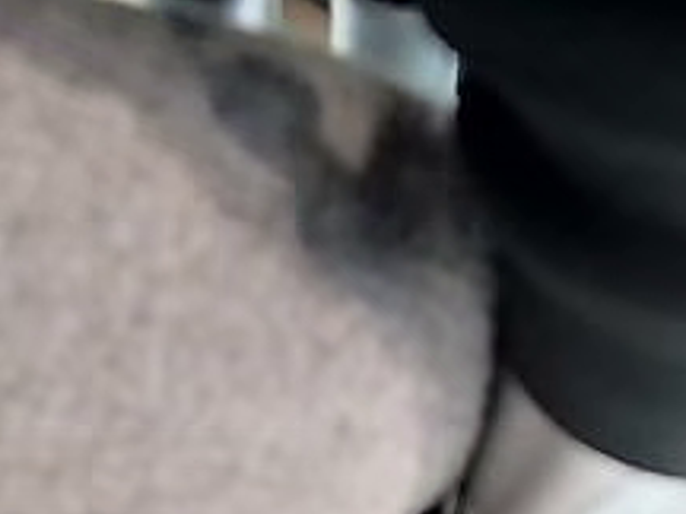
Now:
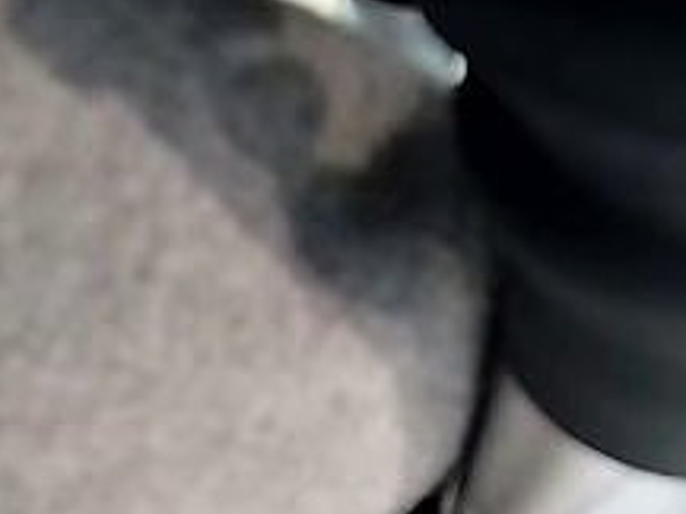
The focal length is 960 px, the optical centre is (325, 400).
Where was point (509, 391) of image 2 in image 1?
on the gripper
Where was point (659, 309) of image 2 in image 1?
on the gripper
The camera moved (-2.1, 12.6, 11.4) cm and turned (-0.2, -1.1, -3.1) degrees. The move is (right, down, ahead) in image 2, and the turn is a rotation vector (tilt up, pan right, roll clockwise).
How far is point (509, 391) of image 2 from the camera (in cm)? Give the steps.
Match in image 1: it moves with the camera, so can't triangulate
Depth ~ 8.0 cm
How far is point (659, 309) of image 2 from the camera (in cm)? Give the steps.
Match in image 1: it moves with the camera, so can't triangulate
Depth ~ 6.4 cm
